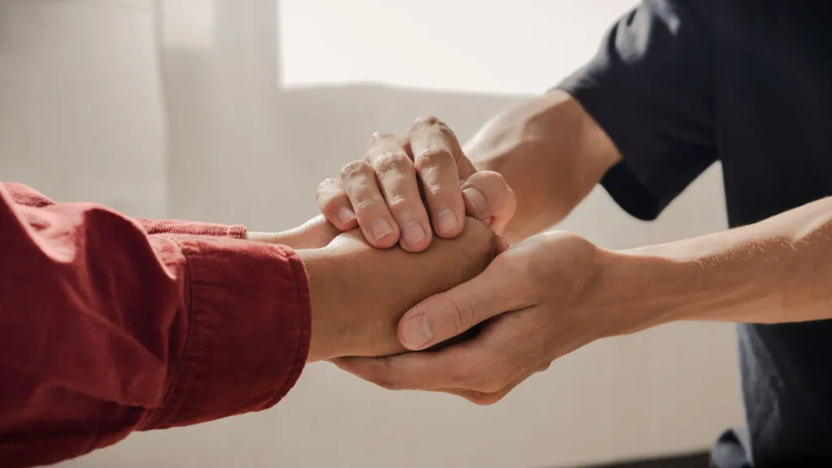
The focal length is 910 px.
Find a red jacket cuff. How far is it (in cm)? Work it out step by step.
Position in the image: (239, 331)
Edges: (209, 419), (267, 244)
Size in pixels = √((267 − 209)² + (419 − 244)²) = 184 px
Physical size ≈ 11.0 cm
Distance = focal length × physical size ÷ size in pixels = 910 × 11.0 ÷ 184 = 54.4 cm
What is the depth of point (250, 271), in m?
0.55
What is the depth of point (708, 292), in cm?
68.9
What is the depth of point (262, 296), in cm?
54.6
